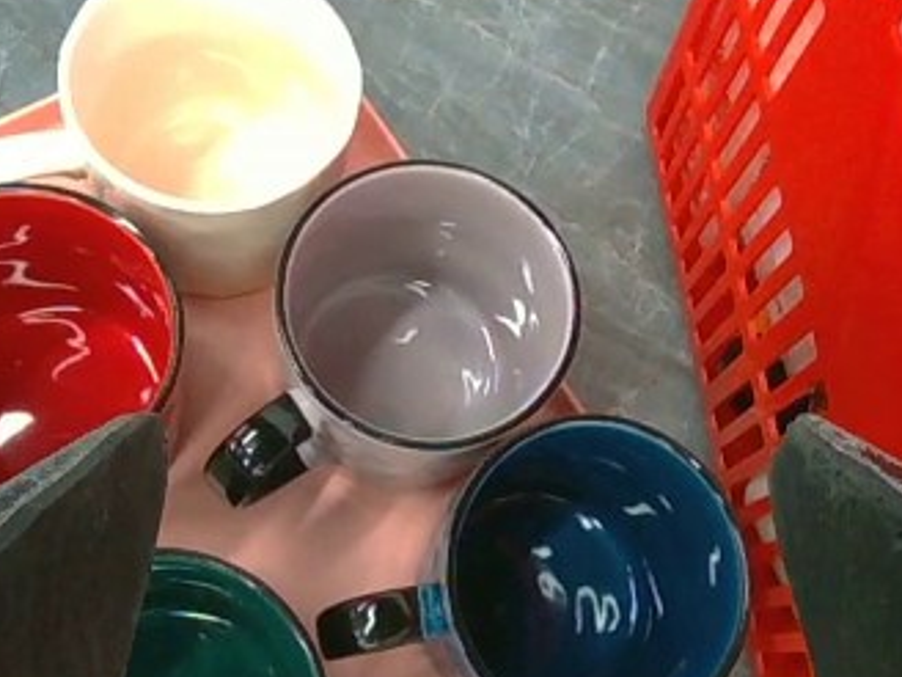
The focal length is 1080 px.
**Question:** Suppose a robot must pull the red mug at pixel (9, 323), not push it, so it lines up with the image centre. Which side of the red mug at pixel (9, 323) should the gripper hold, right or left?
**Answer:** right

**Question:** To get the red mug at pixel (9, 323) closer to the gripper, should someone slide it left or right in the camera image?
**Answer:** right

